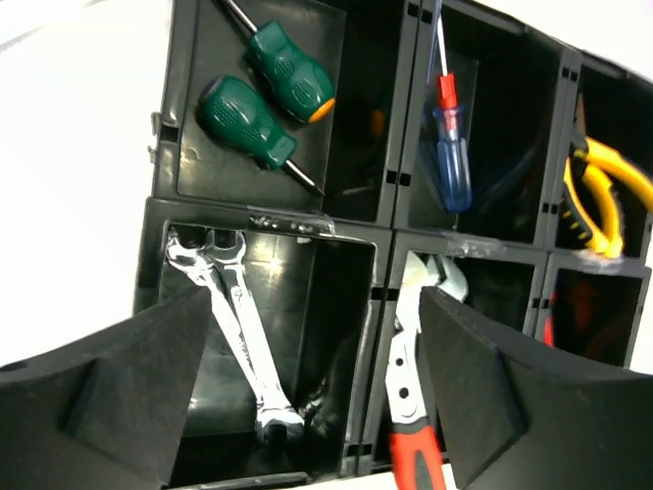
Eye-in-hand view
**Question:** Seen from the camera, which is farther off, the black divided tray at (394, 231) or the adjustable wrench at (413, 407)?
**Answer:** adjustable wrench

**Question:** Find which of the surface at (200, 164) and the surface at (601, 312) lies farther from the camera.
**Answer:** surface at (601, 312)

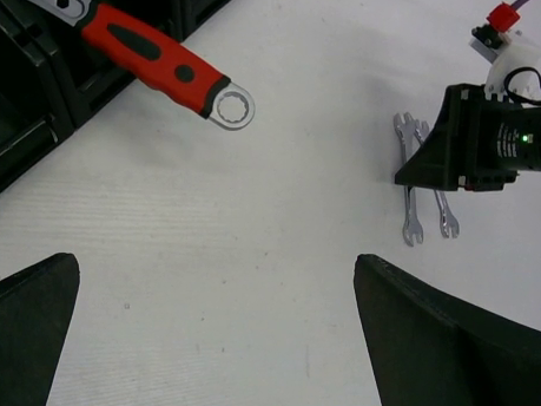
**Question:** Seen from the camera, which is farther off, the surface at (489, 100) or the wrench at (137, 45)?
**Answer:** surface at (489, 100)

**Question:** Find which of the surface at (43, 89) and the table at (208, 195) lies farther from the camera.
**Answer:** table at (208, 195)

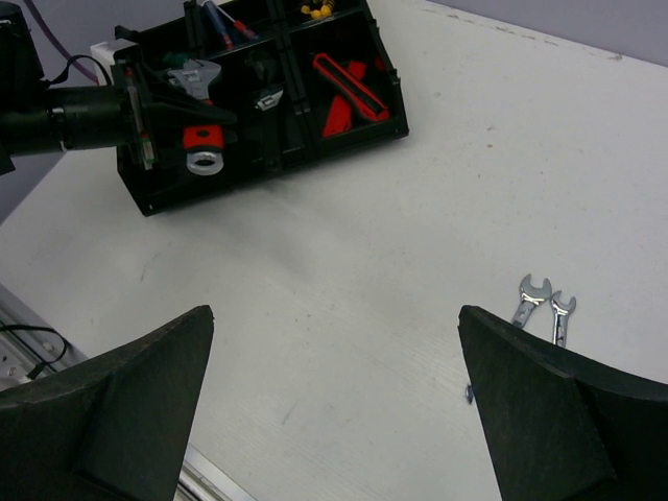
**Question:** Seen from the camera, which is farther off, the red-handled wrench at (205, 148) or the surface at (392, 238)?
**Answer:** surface at (392, 238)

**Question:** Find which of the surface at (409, 326) and the surface at (315, 66) lies farther from the camera.
**Answer:** surface at (315, 66)

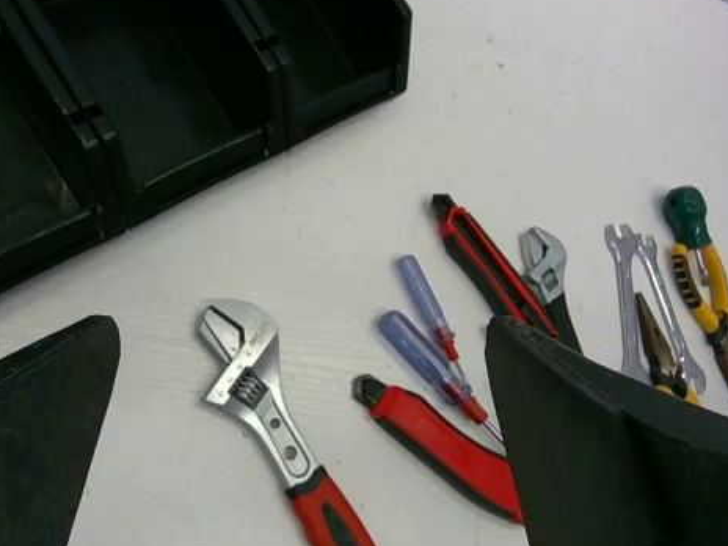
**Question:** Seen from the camera, which is farther off, the black divided tray at (132, 65) or the surface at (595, 198)?
**Answer:** surface at (595, 198)

**Question:** Find which of the surface at (79, 451) and the red-handled adjustable wrench at (289, 449) lies farther from the camera.
**Answer:** red-handled adjustable wrench at (289, 449)

